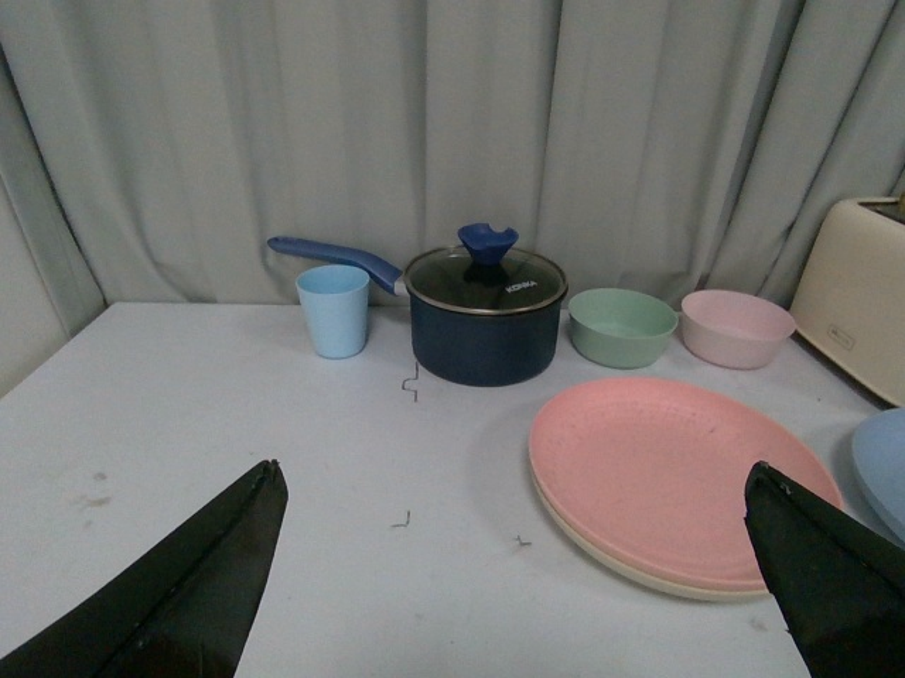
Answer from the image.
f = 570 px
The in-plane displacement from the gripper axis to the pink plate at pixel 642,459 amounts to 15 centimeters to the right and 25 centimeters down.
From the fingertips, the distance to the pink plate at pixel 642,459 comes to 40 centimeters.
